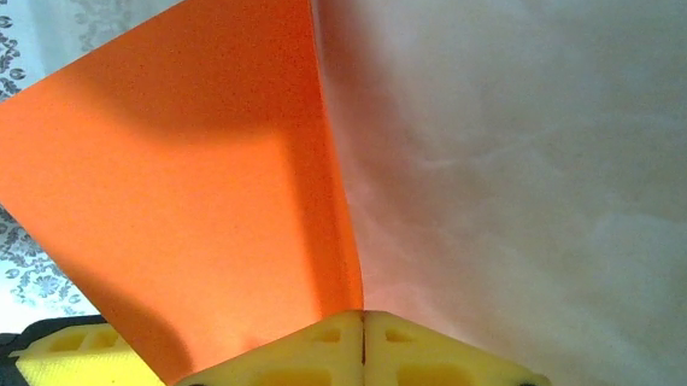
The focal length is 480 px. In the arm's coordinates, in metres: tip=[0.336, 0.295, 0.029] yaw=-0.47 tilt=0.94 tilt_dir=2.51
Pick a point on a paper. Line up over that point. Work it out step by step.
Paper: pixel (172, 175)
Where the gripper would land: (429, 302)
Gap right in the image: about -0.044 m
Gap up in the image: about 0.026 m
Image right, in the arm's axes = (cos(yaw), sin(yaw)) = (cos(-0.47), sin(-0.47)) = (0.892, -0.453)
Image up, in the arm's axes = (-sin(yaw), cos(yaw)) = (0.453, 0.892)
Move = gap right * image right + gap up * image up = -0.044 * (0.892, -0.453) + 0.026 * (0.453, 0.892) = (-0.027, 0.043) m
New position = tip + move = (0.336, 0.295) + (-0.027, 0.043) = (0.309, 0.338) m
Distance to move = sqrt((-0.027)^2 + 0.043^2) = 0.051 m
Already lined up (within 0.02 m)? 0.051 >= 0.02, so no
